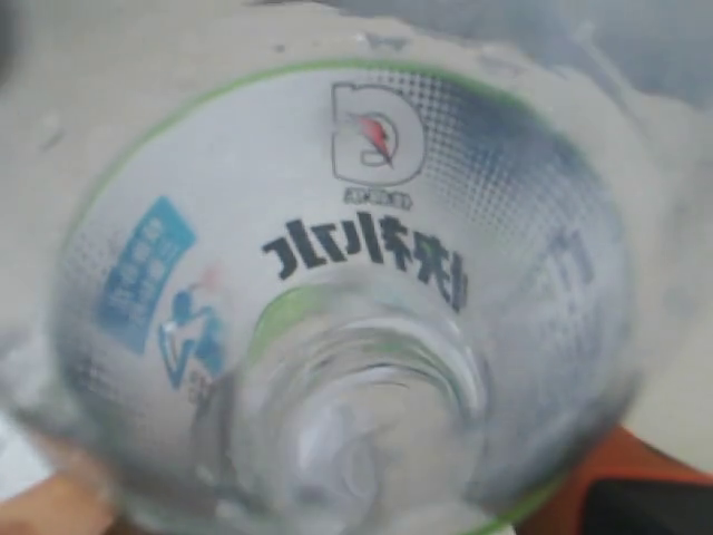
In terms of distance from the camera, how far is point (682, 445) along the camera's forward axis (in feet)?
1.085

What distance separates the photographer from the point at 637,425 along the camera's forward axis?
33.9 centimetres

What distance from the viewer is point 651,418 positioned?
342mm

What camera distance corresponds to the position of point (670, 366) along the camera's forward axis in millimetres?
364

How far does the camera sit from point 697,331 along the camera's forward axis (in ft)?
1.249

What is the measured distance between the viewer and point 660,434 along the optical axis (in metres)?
0.335
